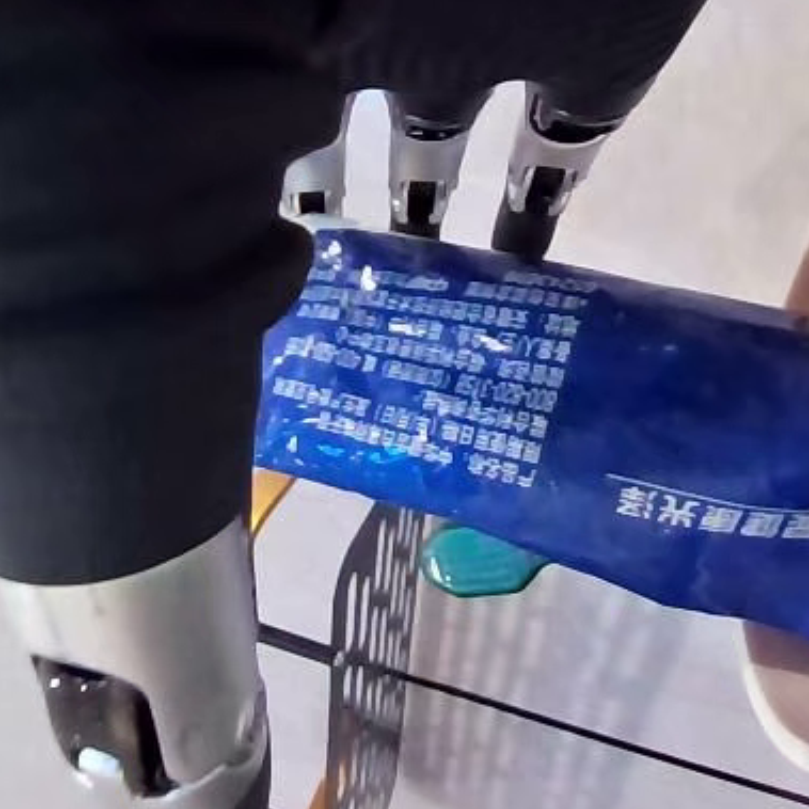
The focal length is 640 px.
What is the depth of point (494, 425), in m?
0.112
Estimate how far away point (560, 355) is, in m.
0.110
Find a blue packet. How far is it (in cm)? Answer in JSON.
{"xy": [724, 457], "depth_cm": 9.7}
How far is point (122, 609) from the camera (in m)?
0.061
